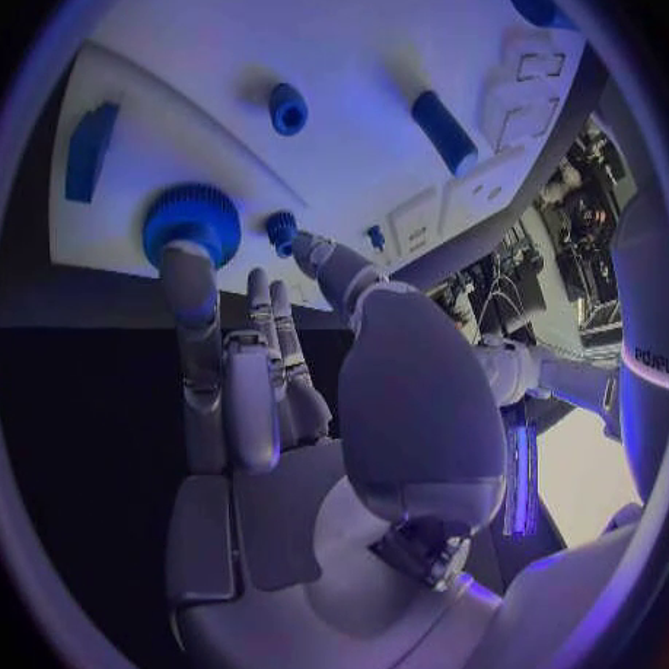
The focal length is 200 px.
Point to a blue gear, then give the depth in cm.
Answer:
[191,220], 8.0 cm

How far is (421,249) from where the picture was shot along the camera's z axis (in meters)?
0.276

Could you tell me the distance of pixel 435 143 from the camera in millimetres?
69

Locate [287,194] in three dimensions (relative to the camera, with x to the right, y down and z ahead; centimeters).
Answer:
(-2.9, -7.0, 10.8)

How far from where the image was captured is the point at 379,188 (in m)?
0.133

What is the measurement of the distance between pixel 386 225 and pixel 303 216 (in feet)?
0.325

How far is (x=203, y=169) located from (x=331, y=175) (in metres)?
0.073

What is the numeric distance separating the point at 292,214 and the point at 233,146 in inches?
2.48

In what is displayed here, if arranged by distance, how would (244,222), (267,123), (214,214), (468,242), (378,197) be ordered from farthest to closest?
(468,242) > (378,197) > (244,222) > (214,214) > (267,123)

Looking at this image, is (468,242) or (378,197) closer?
(378,197)

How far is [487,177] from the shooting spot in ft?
0.478

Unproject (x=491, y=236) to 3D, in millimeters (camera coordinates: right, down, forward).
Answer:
(392, -192, 373)

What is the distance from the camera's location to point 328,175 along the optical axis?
0.341 ft

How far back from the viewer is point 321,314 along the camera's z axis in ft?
1.342

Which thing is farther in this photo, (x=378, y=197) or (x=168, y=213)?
(x=378, y=197)

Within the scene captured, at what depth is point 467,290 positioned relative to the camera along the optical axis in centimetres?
127.7

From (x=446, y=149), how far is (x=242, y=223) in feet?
0.399

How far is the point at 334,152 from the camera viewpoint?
8.9 centimetres
